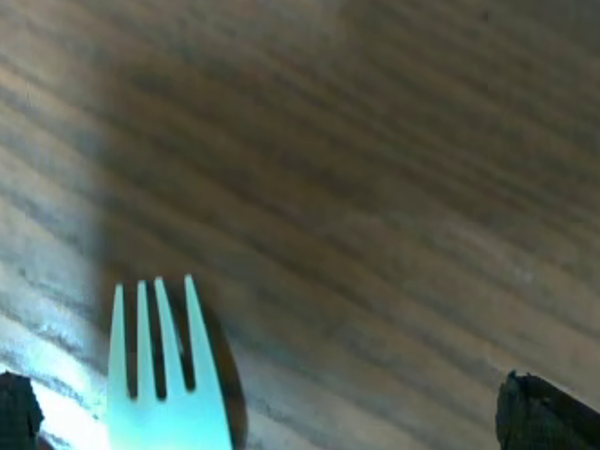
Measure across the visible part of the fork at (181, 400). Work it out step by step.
True size ~ 2.4 cm
Edges: (108, 404), (222, 399)
Size in pixels = sqrt((222 - 108)**2 + (404 - 399)**2) = 114 px
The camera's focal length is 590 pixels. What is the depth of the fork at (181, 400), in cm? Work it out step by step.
Depth = focal length * true size / size in pixels = 590 * 2.4 / 114 = 12.4 cm
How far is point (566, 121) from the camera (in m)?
0.131
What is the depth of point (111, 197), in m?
0.130
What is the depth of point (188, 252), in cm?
13.1
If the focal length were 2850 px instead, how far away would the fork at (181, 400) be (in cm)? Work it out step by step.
Depth = focal length * true size / size in pixels = 2850 * 2.4 / 114 = 60.0 cm
